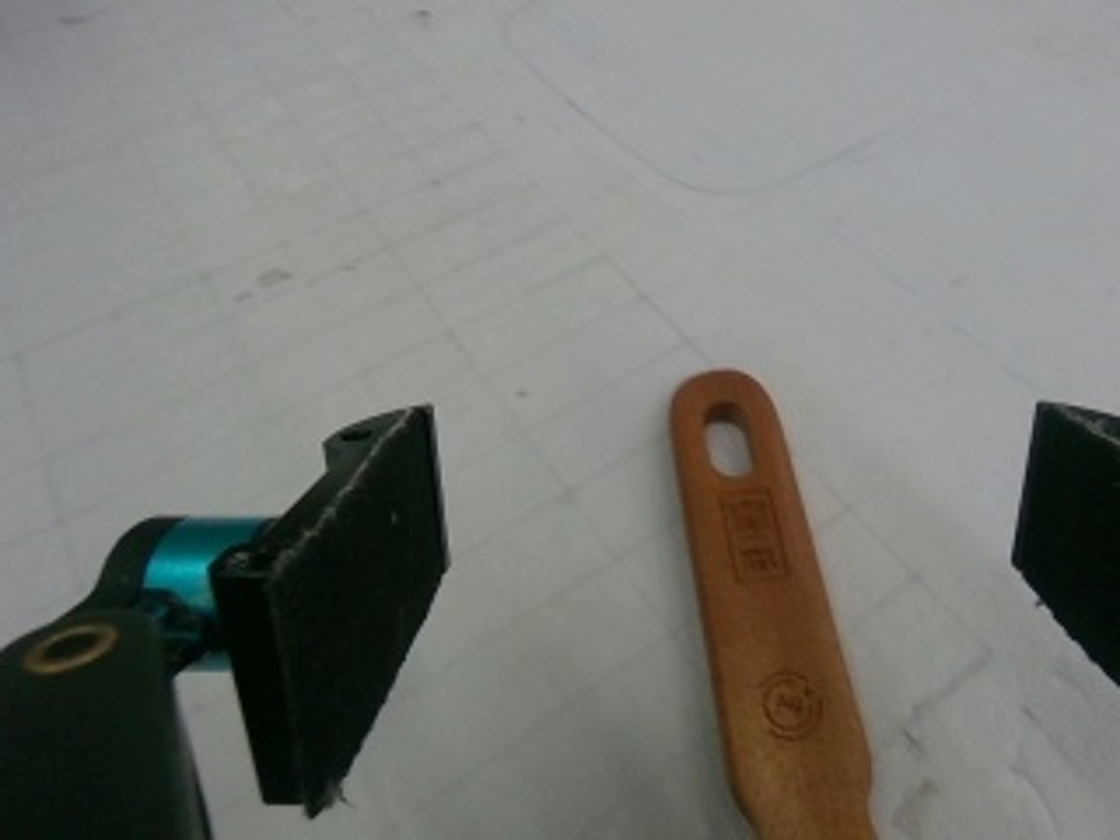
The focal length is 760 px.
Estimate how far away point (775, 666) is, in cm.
13.6
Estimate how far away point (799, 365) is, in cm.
18.8
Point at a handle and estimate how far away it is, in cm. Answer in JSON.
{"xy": [796, 761], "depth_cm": 12.6}
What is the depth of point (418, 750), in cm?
13.7
